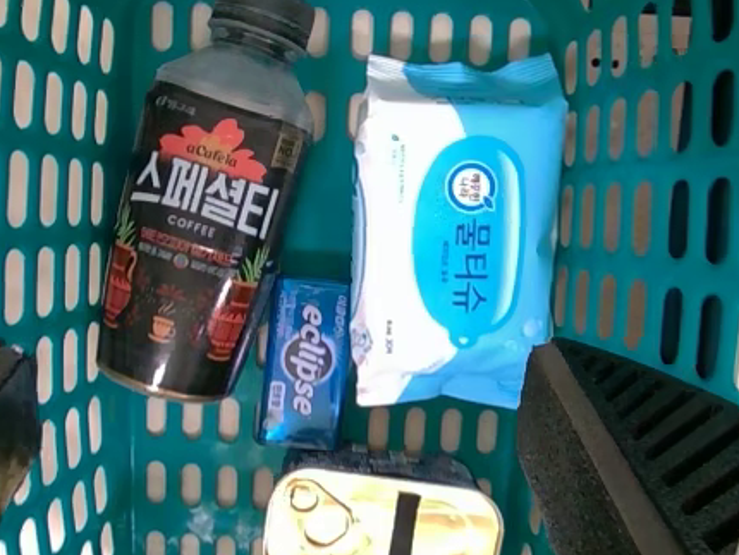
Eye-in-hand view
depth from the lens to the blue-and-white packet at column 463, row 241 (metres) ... 0.269
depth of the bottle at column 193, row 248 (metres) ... 0.248
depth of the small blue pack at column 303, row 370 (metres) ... 0.299
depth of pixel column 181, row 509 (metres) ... 0.327
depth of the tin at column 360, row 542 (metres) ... 0.282
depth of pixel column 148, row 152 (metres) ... 0.247
